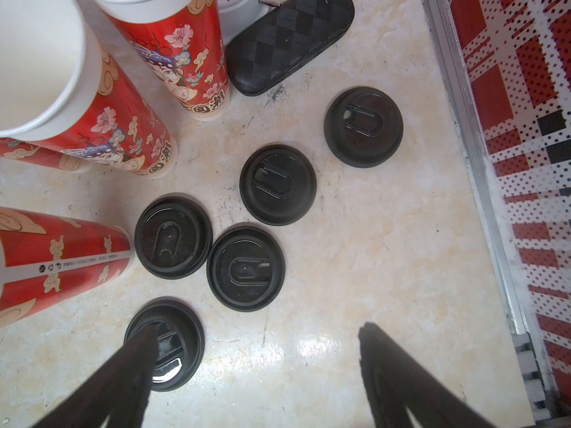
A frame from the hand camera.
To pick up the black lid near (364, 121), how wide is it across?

About 3.4 inches.

